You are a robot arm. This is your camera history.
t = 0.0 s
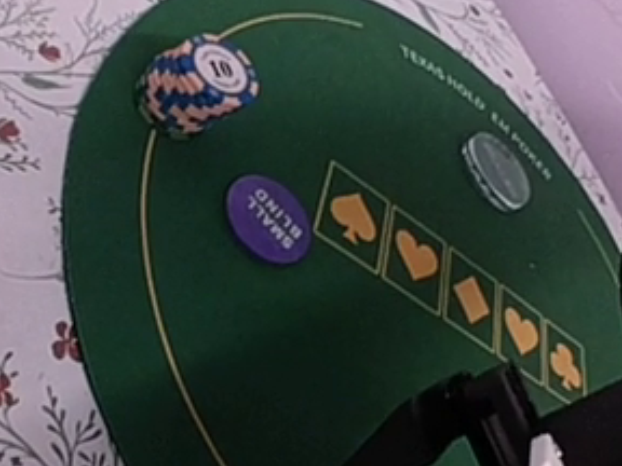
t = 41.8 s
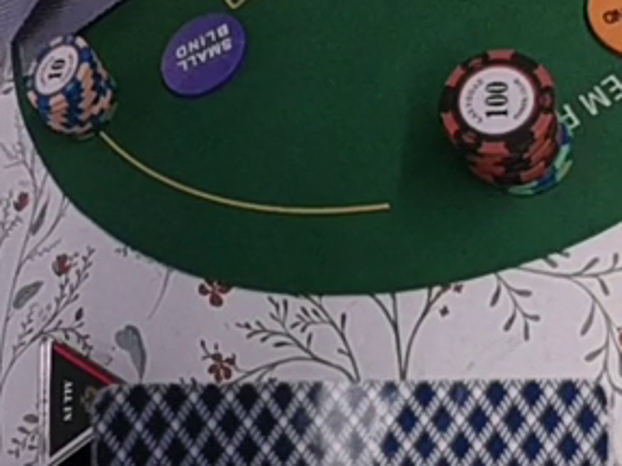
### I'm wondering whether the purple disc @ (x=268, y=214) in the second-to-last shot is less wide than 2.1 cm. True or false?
False.

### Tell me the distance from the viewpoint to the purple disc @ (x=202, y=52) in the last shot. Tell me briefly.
Roughly 34.5 cm.

